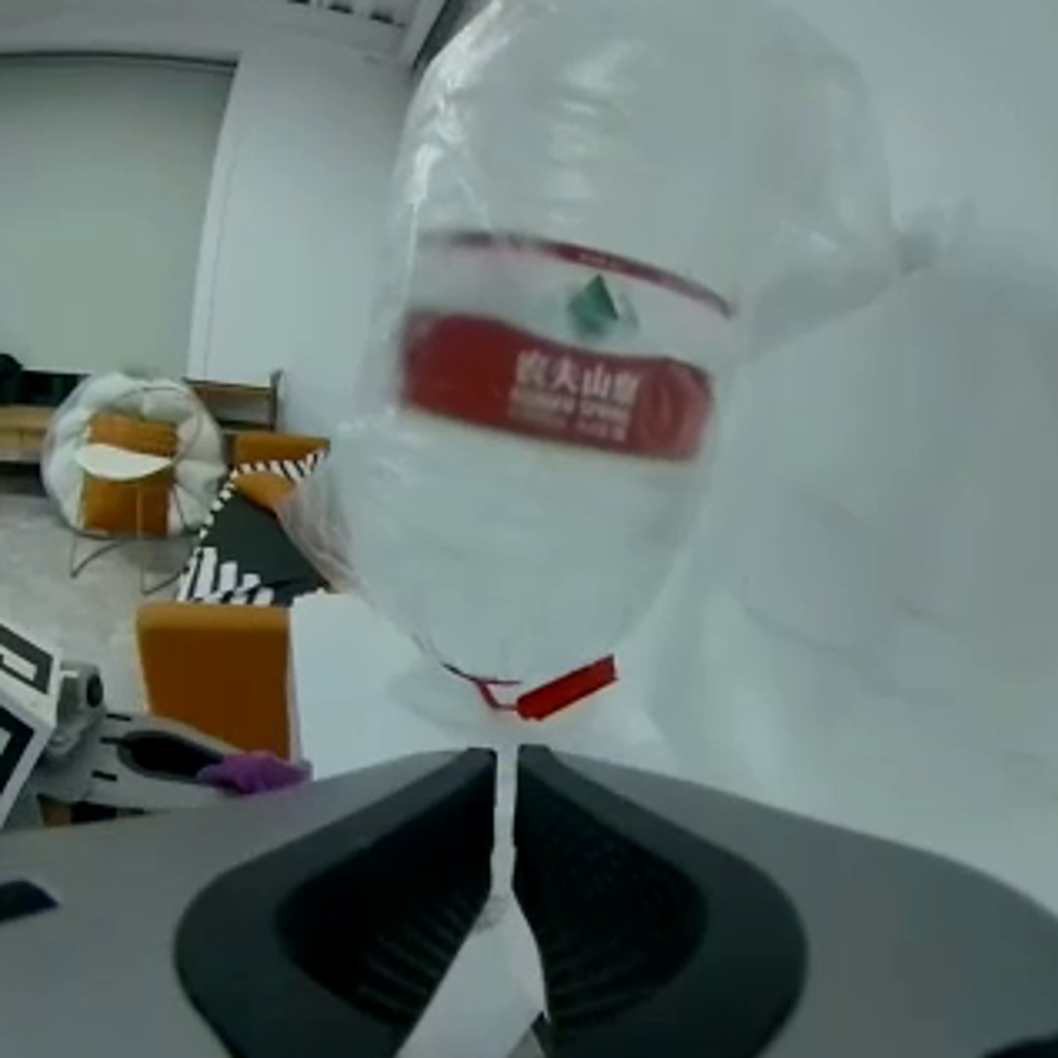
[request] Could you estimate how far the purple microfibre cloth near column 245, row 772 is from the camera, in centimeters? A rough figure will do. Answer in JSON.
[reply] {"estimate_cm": 23}
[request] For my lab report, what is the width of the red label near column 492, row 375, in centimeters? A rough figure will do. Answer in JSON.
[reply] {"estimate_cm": 5}
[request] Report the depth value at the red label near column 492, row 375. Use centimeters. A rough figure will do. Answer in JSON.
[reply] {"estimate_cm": 26}
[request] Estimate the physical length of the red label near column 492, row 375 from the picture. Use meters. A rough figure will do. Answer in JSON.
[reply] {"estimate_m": 0.19}
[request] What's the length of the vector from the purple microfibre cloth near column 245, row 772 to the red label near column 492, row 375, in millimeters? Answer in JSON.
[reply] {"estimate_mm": 248}
